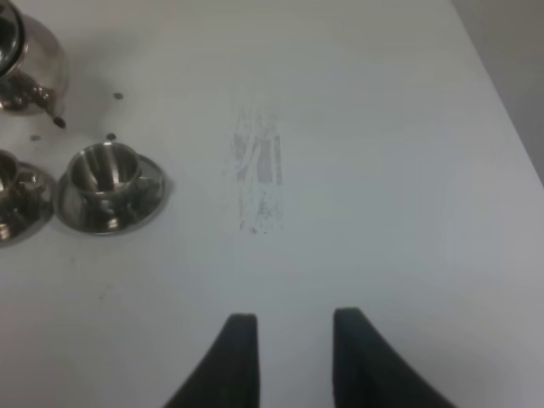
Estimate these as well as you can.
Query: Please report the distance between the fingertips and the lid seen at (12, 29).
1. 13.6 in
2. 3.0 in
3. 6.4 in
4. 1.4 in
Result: 1
